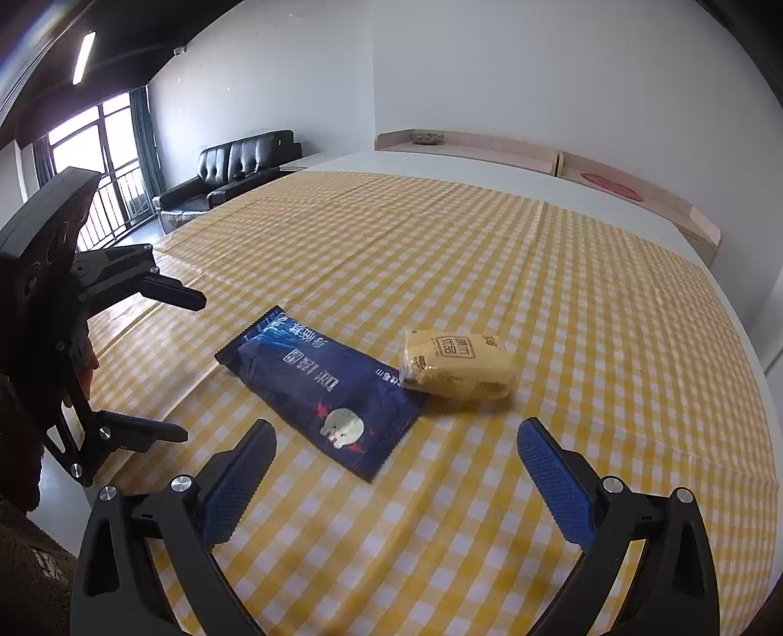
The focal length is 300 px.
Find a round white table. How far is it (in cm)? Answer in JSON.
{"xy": [440, 161], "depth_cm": 84.1}
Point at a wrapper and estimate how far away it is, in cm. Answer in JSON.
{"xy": [323, 387], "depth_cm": 20.0}
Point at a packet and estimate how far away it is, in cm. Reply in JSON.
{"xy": [457, 364], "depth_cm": 18.3}
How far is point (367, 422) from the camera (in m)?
0.187
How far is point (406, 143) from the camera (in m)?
1.332
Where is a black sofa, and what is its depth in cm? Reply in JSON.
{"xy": [230, 171], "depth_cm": 223.6}
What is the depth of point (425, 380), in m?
0.184
